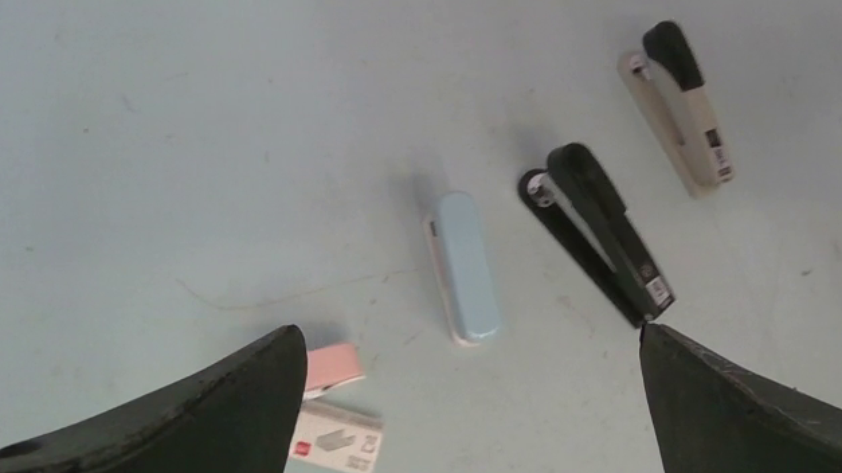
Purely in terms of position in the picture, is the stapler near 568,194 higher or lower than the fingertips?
higher
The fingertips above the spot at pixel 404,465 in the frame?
yes
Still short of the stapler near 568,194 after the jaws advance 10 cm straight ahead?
yes
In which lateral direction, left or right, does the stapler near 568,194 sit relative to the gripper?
right
